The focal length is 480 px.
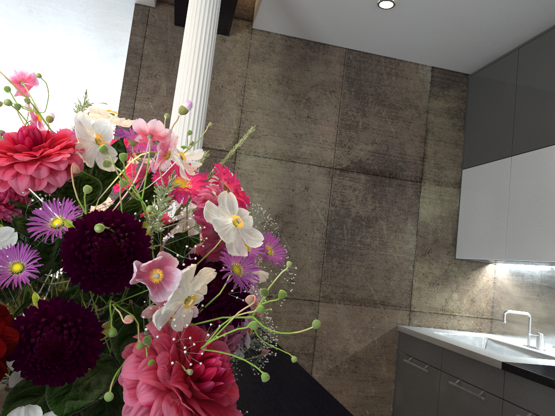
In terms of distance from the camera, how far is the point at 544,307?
3.32m

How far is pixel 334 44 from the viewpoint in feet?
12.3

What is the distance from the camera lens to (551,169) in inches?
116

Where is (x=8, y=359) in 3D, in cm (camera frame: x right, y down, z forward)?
(-22, 12, 39)

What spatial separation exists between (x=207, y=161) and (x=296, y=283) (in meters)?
1.10

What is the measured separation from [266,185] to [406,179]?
3.67 feet

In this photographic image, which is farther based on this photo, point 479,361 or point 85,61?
point 85,61

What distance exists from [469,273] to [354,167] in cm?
126

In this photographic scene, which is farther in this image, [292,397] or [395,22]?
[395,22]

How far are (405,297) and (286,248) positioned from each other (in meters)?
1.01

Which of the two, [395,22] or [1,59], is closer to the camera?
[395,22]

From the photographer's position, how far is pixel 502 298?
3.75 meters

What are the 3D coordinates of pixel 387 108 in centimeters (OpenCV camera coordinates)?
(87, -79, 380)

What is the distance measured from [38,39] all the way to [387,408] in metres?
4.29

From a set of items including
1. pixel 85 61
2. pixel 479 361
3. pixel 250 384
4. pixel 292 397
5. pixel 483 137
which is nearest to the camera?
pixel 292 397

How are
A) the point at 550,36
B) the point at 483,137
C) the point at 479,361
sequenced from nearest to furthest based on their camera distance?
the point at 479,361 → the point at 550,36 → the point at 483,137

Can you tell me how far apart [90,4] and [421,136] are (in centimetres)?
272

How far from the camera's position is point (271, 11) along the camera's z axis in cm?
335

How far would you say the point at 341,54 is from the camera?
3758 mm

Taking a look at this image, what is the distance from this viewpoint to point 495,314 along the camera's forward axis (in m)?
3.81

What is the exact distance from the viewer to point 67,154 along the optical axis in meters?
0.46

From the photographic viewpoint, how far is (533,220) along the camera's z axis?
3028 mm

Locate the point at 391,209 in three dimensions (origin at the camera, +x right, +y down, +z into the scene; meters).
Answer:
(0.89, 0.01, 3.74)
